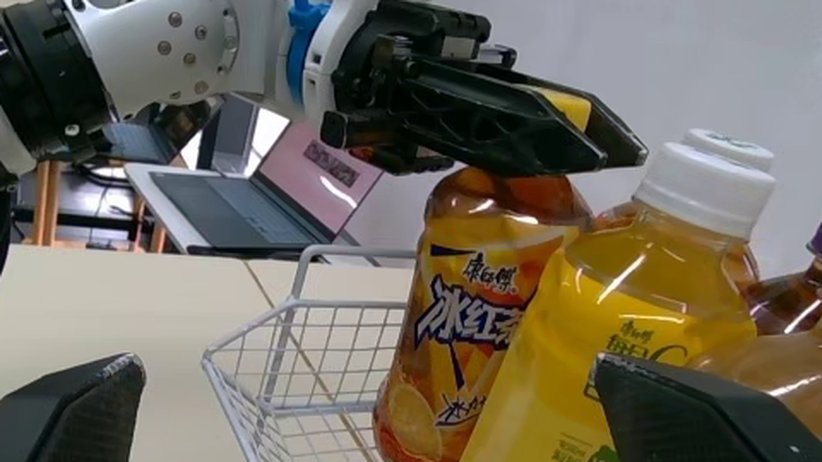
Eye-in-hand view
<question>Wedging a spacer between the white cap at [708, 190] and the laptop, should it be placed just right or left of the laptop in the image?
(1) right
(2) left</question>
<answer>(1)</answer>
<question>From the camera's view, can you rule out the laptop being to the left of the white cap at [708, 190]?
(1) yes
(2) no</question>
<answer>(2)</answer>
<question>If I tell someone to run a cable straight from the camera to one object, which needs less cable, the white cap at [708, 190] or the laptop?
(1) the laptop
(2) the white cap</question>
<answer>(2)</answer>
